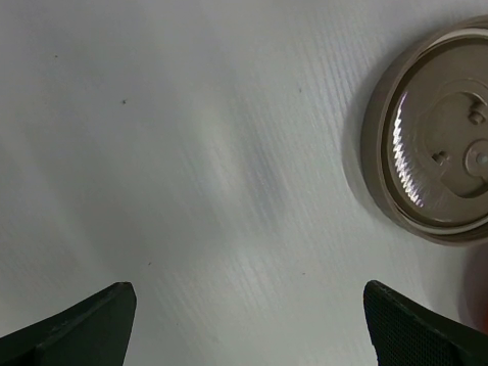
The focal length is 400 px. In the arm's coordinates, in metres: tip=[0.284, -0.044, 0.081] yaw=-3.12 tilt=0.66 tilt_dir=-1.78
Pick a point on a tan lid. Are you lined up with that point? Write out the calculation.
Tan lid: pixel (464, 143)
Where the gripper would land if it went straight down: (225, 248)
Offset right in the image ≈ 0.132 m
Offset up in the image ≈ 0.054 m
Image right, in the arm's axes = (cos(yaw), sin(yaw)) = (cos(-3.12), sin(-3.12)) = (-1.000, -0.022)
Image up, in the arm's axes = (-sin(yaw), cos(yaw)) = (0.022, -1.000)
Move = offset right · image right + offset up · image up = 0.132 · (-1.000, -0.022) + 0.054 · (0.022, -1.000) = (-0.131, -0.057) m
Target = tip + move = (0.284, -0.044) + (-0.131, -0.057) = (0.153, -0.101) m
Length of the move = √((-0.131)² + (-0.057)²) = 0.143 m
Lined up (within 0.02 m)? 0.143 ≥ 0.02, so no
